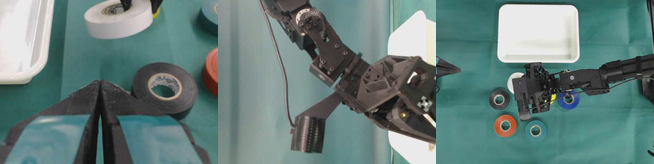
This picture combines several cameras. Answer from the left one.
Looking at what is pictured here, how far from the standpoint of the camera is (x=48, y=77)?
1.125 ft

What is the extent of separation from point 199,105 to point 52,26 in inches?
8.50

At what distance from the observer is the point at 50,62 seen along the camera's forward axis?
0.358 metres

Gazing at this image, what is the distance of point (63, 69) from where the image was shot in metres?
0.351

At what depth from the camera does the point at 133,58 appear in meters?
0.370

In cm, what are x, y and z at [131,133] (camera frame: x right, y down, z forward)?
(0.6, 1.4, 8.0)

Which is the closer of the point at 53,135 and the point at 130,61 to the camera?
the point at 53,135

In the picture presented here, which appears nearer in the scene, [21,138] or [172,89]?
[21,138]

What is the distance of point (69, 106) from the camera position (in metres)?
0.102

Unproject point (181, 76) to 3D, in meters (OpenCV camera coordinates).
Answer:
(0.080, -0.007, 0.332)

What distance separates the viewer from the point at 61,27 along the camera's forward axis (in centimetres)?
39.8

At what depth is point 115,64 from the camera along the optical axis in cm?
36.2

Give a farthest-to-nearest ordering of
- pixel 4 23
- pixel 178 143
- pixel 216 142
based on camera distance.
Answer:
pixel 4 23
pixel 216 142
pixel 178 143

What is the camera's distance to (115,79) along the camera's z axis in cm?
34.7

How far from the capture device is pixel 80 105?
0.343 ft

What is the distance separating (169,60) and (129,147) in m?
0.307

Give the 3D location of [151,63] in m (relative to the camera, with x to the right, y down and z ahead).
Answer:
(0.049, -0.021, 0.342)

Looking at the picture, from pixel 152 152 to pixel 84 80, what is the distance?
27.4 centimetres

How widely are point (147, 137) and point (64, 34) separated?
33.0cm

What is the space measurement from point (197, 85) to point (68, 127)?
0.954ft

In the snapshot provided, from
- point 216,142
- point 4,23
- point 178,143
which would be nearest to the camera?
point 178,143

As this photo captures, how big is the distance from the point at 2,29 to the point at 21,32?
27 mm

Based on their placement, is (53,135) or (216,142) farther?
(216,142)
